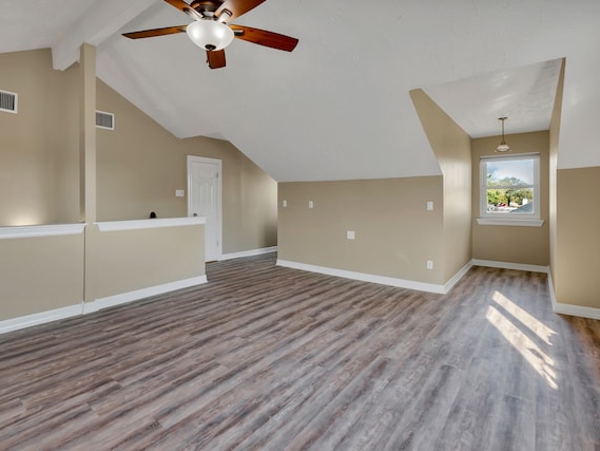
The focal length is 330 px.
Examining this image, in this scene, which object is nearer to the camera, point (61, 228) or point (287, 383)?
point (287, 383)

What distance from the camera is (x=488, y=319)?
369 centimetres

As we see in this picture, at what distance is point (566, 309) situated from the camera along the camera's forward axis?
3.92 metres

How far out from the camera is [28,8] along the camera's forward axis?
9.73ft

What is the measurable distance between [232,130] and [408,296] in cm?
364

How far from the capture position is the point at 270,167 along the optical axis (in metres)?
6.14

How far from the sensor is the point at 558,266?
3988 mm

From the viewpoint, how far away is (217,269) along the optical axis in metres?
6.02

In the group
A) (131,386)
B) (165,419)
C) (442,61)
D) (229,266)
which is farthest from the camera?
(229,266)

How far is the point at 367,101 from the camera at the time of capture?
3828 millimetres

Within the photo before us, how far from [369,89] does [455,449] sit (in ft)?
10.7

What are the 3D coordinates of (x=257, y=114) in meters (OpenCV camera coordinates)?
(-0.61, -1.58, 4.65)

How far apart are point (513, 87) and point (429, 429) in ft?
12.2

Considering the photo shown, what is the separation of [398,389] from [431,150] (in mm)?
3071

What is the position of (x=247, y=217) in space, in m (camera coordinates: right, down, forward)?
(-1.23, -0.20, 7.53)

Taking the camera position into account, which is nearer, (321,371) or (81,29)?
(321,371)

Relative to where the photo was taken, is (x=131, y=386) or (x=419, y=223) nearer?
(x=131, y=386)

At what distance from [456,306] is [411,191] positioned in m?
1.73

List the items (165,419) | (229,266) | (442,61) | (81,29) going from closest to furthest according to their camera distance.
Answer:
(165,419), (442,61), (81,29), (229,266)

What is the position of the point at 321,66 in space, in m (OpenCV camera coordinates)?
(0.22, -1.68, 3.47)

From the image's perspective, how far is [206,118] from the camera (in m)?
5.10

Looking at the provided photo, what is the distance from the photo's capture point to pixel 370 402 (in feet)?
6.99

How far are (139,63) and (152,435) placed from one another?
14.6 feet
